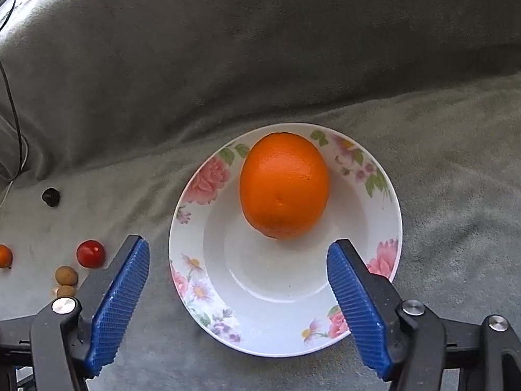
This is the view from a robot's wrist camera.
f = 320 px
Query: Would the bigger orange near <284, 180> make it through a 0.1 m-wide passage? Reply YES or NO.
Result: YES
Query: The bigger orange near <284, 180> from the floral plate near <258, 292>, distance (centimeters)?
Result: 9.6
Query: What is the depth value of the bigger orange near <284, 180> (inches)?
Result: 8.1
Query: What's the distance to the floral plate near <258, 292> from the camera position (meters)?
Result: 0.234
